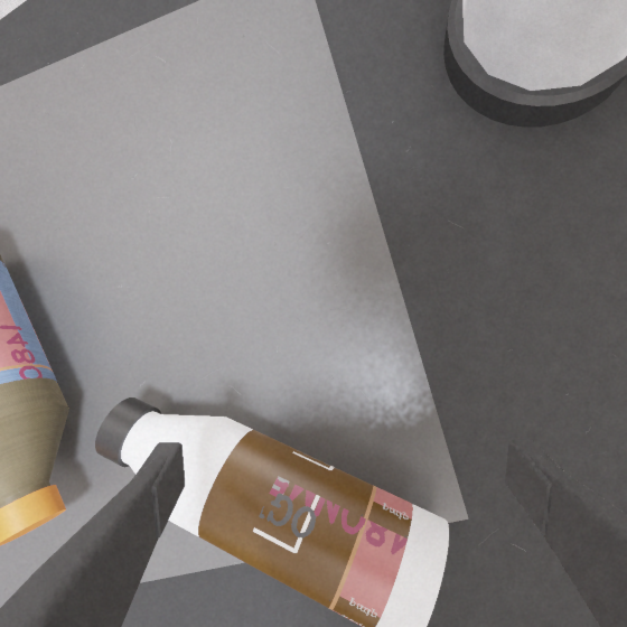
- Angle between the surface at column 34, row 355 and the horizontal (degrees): 80
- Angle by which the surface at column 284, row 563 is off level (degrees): 21
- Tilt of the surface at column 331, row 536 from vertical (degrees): 70
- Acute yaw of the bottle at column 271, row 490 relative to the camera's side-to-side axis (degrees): 22
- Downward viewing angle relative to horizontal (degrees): 77
